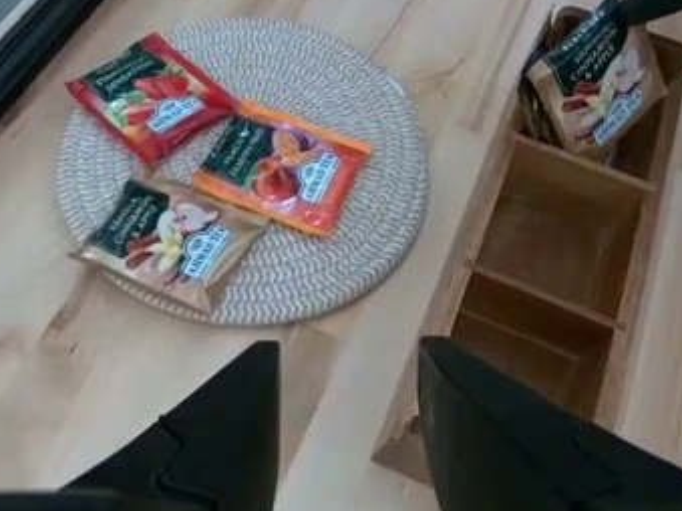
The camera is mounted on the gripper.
Tell me the distance between the point at column 169, row 101 and the point at column 592, row 180. (Unit: millimeters)

221 mm

please estimate depth for the point at column 640, row 161
(Unit: millimeters)

331 mm

From this vantage point, how far off is the point at column 507, row 288 (millimeters)?

283 mm

Is it more than 500 mm from the camera to the point at column 592, row 180? (yes/no)

No

